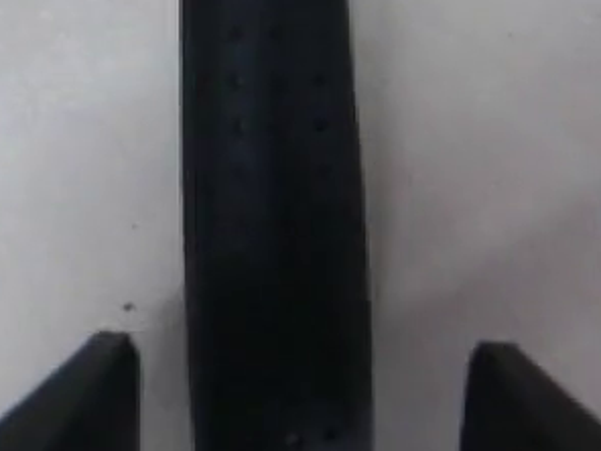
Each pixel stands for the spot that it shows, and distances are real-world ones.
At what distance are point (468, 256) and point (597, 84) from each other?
2.7 cm

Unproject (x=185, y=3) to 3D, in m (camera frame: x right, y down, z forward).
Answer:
(-0.014, -0.027, 0.121)

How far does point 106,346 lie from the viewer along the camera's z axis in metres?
0.112

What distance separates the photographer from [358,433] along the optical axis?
125 millimetres

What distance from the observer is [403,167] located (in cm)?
12.9

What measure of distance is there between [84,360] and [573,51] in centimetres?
7.0

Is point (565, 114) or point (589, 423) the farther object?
point (565, 114)

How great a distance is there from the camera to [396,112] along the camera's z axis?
0.128 m

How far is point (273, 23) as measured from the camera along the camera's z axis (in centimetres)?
11.5

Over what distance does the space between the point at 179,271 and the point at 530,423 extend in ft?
0.178

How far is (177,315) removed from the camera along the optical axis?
5.33 inches

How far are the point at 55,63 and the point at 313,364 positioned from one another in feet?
0.168

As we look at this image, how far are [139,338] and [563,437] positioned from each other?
2.45 inches

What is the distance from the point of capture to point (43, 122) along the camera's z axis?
131 mm

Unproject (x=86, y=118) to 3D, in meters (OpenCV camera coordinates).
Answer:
(-0.028, -0.014, 0.130)

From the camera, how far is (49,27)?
129 mm

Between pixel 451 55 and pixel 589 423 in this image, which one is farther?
pixel 451 55

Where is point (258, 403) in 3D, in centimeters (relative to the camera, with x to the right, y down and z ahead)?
(-0.5, 2.1, 12.1)

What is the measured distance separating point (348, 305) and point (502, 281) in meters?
0.022

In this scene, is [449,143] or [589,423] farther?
[449,143]

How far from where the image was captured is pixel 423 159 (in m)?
0.128
